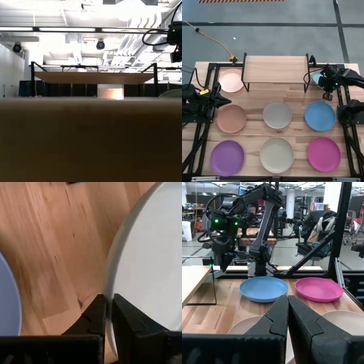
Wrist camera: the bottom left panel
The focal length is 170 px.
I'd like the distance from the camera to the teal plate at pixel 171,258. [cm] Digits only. 16.0
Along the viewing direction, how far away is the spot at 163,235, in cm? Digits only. 14.3
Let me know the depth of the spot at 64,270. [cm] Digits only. 18.8
